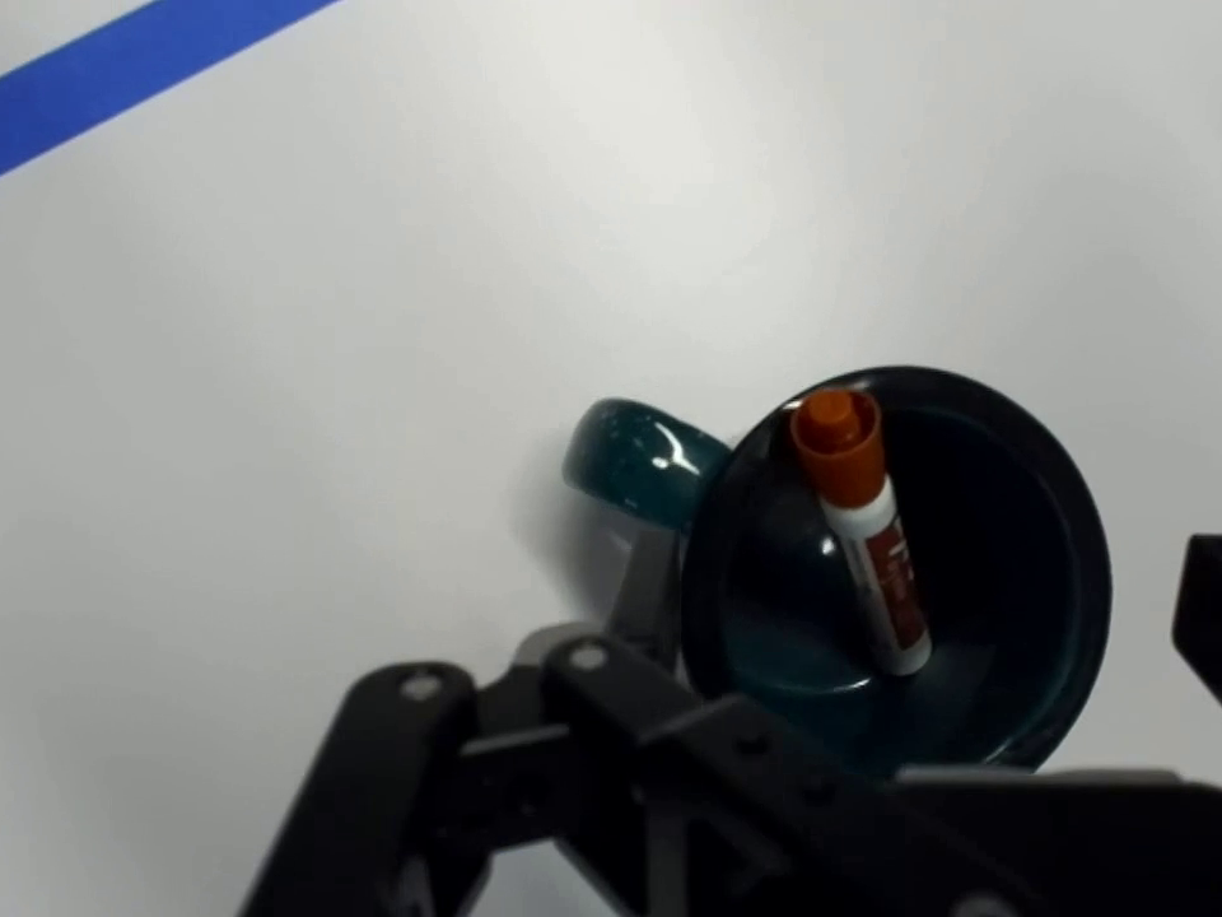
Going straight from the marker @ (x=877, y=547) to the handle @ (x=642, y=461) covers 2.3 in.
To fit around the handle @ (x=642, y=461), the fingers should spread 1.0 in.
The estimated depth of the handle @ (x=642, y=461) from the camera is 8.5 in.
